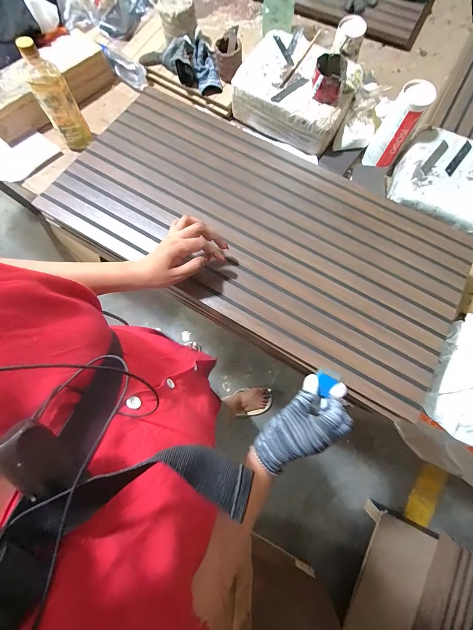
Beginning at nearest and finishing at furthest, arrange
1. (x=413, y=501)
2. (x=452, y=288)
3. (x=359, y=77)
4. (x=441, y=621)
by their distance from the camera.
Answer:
(x=452, y=288)
(x=359, y=77)
(x=441, y=621)
(x=413, y=501)

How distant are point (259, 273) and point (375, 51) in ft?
2.64

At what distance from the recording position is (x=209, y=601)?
901 millimetres

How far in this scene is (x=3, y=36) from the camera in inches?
26.60

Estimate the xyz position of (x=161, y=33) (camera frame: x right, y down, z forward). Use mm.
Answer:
(-218, -823, 749)

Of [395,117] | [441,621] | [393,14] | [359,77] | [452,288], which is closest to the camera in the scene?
[452,288]

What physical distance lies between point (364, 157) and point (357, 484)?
1.33m

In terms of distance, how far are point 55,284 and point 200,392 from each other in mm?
217

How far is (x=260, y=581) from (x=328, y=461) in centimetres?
54.1

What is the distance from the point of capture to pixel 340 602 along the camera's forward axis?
1.09 m

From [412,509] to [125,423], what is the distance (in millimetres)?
1721

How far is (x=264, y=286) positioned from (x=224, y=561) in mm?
1060

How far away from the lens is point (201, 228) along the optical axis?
40.3cm

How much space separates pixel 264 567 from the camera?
1.15m

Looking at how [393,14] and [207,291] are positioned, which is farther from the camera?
[393,14]

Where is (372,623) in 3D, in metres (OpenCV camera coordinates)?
(0.576, 1.303, 1.131)

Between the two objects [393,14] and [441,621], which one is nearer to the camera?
[393,14]

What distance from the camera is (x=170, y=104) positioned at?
1.929 ft

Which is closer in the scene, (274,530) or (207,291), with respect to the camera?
(207,291)

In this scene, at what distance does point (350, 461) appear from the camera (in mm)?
1204

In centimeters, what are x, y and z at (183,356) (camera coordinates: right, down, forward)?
(-8.0, 6.2, 41.0)

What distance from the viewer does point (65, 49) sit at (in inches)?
27.83

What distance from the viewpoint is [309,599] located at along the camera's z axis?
1.04m
